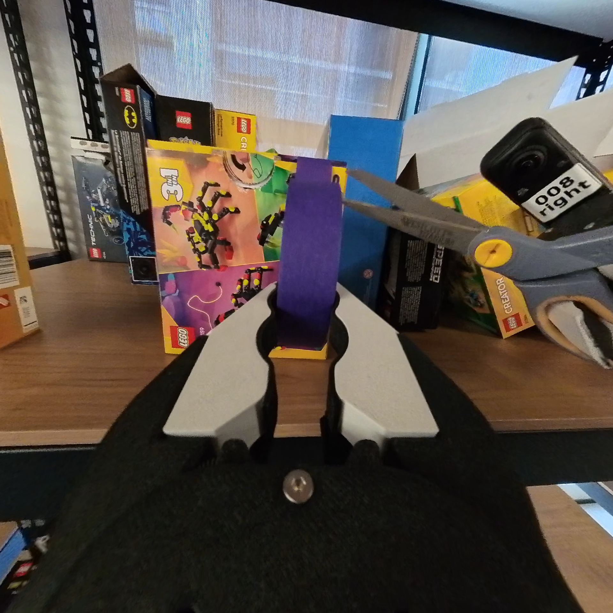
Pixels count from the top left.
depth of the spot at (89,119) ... 21.8 inches
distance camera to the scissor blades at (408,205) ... 6.2 inches
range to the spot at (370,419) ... 2.6 inches
